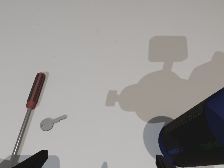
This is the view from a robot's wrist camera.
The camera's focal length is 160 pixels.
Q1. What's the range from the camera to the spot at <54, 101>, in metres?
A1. 0.275m

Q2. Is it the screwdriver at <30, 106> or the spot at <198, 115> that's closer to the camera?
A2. the spot at <198, 115>

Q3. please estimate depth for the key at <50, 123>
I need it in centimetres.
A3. 25.4cm

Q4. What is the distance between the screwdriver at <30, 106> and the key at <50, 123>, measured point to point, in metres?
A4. 0.041m

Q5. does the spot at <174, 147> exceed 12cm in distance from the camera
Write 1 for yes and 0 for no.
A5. 1

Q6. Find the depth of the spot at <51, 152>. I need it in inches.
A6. 9.3in

